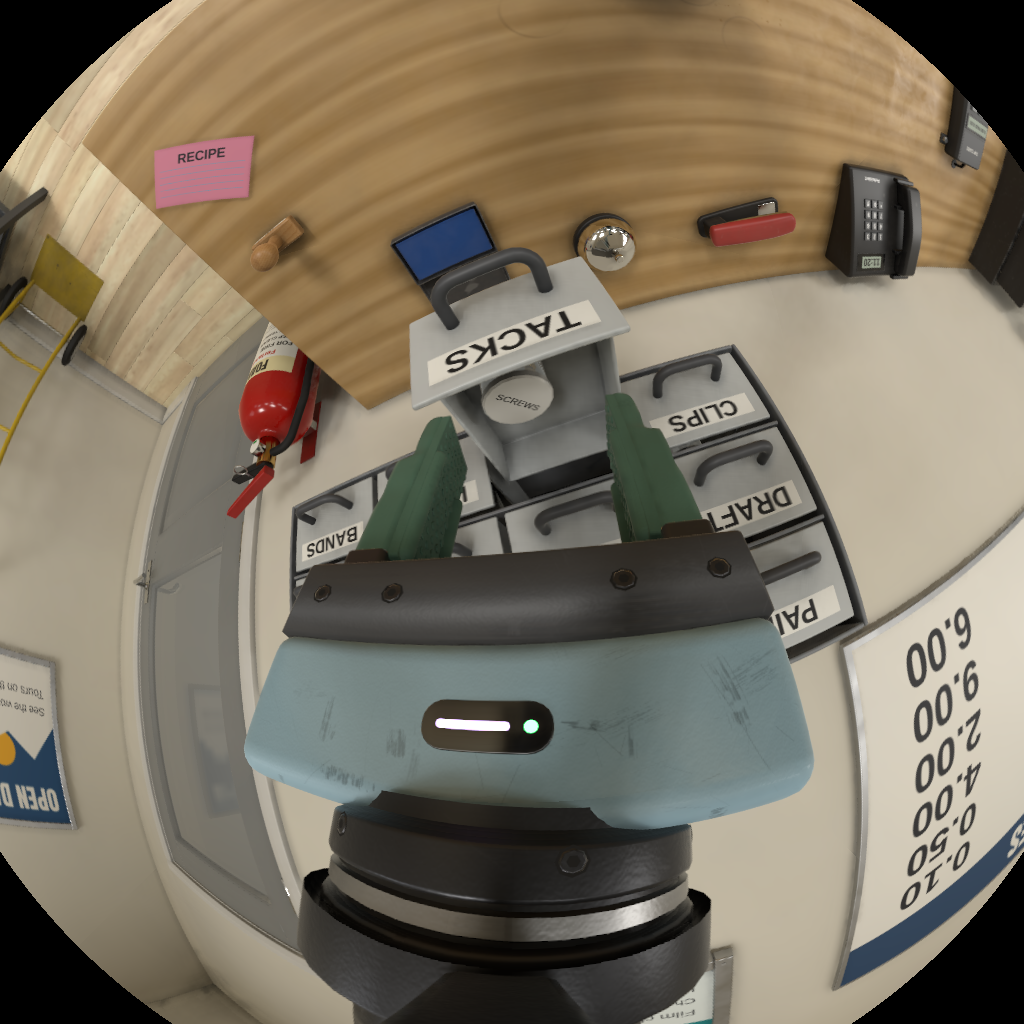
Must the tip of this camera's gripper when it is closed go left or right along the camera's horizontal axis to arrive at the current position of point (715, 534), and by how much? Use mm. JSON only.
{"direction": "right", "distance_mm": 31}

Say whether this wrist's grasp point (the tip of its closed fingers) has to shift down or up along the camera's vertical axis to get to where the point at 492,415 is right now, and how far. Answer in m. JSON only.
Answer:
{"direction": "up", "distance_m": 0.030}

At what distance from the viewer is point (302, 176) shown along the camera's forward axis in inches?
9.08

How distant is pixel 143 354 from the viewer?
970 millimetres

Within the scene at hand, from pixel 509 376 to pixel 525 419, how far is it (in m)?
0.04

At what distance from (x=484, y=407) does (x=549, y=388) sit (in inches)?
1.66

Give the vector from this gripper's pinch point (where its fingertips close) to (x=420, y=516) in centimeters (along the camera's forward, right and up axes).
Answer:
(-4.7, -3.4, -3.4)

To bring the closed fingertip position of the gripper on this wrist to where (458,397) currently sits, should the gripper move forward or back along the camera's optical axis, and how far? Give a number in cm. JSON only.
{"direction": "forward", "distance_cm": 8.2}

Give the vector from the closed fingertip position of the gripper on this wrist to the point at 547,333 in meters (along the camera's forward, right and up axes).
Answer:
(0.002, 0.008, 0.047)

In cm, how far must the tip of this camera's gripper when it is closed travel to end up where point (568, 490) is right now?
11.5

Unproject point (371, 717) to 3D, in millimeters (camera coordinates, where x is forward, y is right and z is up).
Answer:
(49, -22, -32)

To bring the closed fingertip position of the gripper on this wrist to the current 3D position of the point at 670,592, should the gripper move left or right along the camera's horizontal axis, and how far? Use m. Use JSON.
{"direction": "right", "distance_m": 0.018}

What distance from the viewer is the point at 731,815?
24.8 centimetres

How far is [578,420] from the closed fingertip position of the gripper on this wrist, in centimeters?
16.9

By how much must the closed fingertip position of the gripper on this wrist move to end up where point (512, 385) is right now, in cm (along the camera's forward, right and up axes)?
(6.1, -0.8, 4.2)

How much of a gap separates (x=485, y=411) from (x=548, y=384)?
4.3 centimetres

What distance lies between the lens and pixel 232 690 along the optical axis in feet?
1.70

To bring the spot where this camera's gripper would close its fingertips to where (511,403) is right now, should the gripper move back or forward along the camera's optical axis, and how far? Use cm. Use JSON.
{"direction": "forward", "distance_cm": 7.6}

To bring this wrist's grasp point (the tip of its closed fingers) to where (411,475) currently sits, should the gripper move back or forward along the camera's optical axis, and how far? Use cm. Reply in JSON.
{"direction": "back", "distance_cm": 3.4}

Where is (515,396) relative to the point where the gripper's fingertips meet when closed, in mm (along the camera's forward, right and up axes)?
(70, -6, 38)
